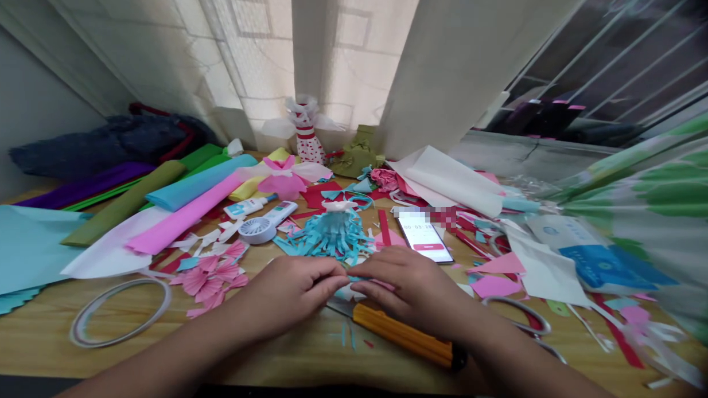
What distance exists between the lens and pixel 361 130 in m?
0.47

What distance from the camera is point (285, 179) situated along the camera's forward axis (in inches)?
14.03

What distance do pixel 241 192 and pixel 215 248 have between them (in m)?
0.15

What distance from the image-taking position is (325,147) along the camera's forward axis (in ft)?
1.83

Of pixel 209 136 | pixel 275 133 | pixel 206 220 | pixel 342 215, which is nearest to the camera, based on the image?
pixel 342 215

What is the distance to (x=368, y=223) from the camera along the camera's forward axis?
397mm

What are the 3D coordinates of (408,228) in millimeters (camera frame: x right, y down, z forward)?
(116, 83, 393)

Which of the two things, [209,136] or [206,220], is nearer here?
[206,220]

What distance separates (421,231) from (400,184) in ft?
0.54

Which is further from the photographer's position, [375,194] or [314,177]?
[375,194]

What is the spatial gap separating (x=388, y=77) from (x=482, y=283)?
580mm

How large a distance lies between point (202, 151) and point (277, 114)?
245 mm

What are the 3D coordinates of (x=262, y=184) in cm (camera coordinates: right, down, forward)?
(-19.0, -4.0, 36.2)

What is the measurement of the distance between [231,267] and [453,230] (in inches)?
17.16

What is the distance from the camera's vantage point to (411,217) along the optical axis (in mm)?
433

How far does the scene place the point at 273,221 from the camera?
323 millimetres

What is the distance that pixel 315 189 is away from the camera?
455 millimetres

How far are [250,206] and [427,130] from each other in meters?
0.51

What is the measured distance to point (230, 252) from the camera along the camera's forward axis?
0.29 m

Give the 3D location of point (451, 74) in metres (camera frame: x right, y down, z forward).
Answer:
(0.195, -0.335, 0.363)

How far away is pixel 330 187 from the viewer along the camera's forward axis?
1.546 feet

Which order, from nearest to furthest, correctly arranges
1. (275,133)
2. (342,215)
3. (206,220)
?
(342,215), (206,220), (275,133)

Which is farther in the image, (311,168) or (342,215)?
(311,168)
